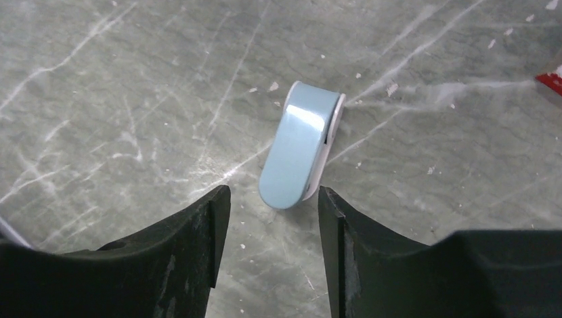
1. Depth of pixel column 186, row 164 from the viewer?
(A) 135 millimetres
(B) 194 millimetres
B
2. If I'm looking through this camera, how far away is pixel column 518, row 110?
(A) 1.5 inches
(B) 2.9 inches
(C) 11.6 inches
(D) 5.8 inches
D
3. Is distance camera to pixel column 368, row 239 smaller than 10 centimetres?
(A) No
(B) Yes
B
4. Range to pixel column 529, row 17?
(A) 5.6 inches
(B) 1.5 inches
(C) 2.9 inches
A
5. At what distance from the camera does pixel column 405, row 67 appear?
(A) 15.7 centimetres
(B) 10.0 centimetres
A
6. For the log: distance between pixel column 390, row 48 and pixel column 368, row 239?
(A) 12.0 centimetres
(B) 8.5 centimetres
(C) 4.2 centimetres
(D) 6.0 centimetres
A
